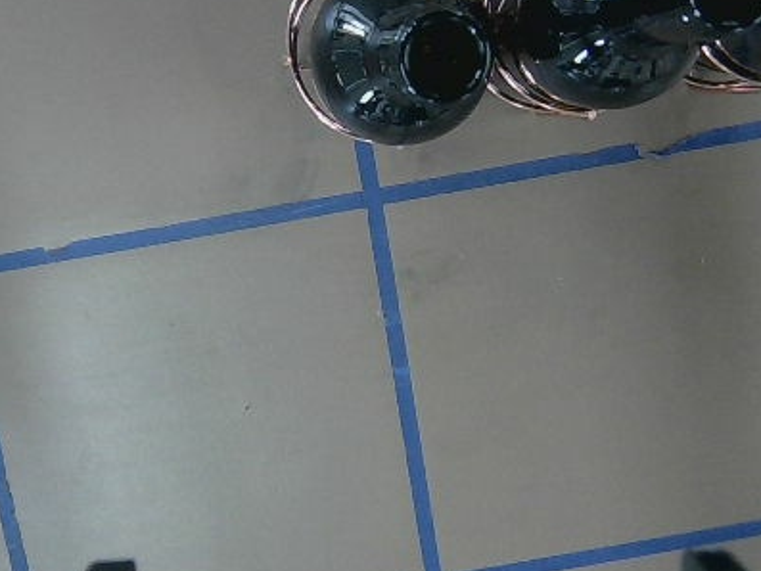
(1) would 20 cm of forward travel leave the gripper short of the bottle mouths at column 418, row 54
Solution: No
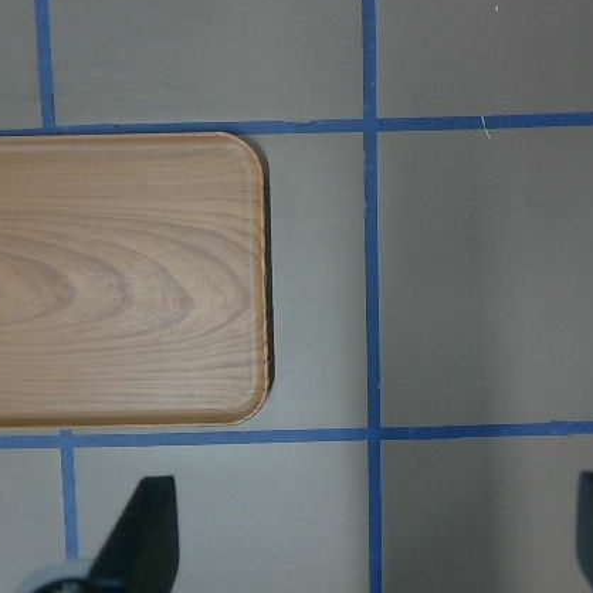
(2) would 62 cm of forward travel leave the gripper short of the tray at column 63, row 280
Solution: No
